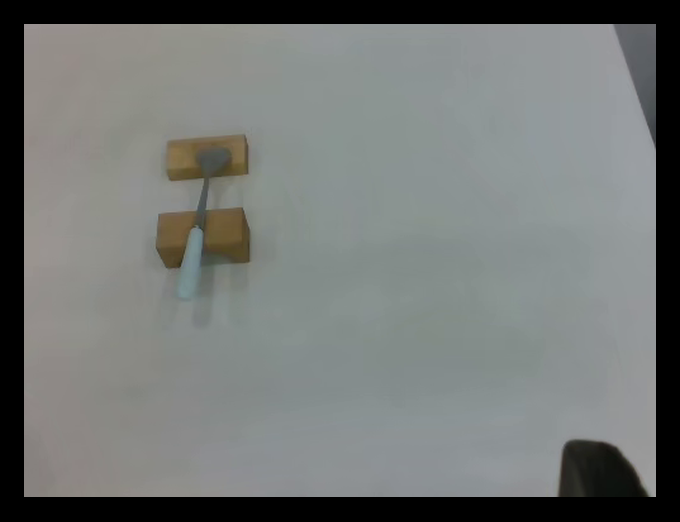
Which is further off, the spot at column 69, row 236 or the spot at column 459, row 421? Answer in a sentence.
Of the spot at column 69, row 236 and the spot at column 459, row 421, the more distant from the viewpoint is the spot at column 69, row 236.

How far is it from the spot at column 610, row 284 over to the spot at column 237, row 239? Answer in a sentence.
The distance from the spot at column 610, row 284 to the spot at column 237, row 239 is 26.9 cm.

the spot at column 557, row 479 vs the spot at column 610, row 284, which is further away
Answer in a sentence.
Comparing the spot at column 610, row 284 and the spot at column 557, row 479, the more distant object is the spot at column 610, row 284.

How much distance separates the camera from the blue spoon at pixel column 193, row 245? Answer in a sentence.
The range from the camera to the blue spoon at pixel column 193, row 245 is 52.6 cm.

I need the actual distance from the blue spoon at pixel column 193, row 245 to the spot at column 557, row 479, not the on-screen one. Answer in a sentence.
The Euclidean distance from the blue spoon at pixel column 193, row 245 to the spot at column 557, row 479 measures 28.3 cm.

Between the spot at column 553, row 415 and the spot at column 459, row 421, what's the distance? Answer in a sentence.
As the crow flies, the spot at column 553, row 415 to the spot at column 459, row 421 is 6.2 cm.

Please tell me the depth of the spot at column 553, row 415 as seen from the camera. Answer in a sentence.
The spot at column 553, row 415 lies at roughly 50.3 cm from the camera.

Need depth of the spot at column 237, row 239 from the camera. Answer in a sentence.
The spot at column 237, row 239 appears at a camera distance of 54.8 cm.

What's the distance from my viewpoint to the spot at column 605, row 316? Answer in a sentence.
Relative to the camera, the spot at column 605, row 316 sits at a depth of 54.0 cm.

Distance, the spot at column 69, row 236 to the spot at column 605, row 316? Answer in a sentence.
The straight-line distance between the spot at column 69, row 236 and the spot at column 605, row 316 is 39.8 cm.

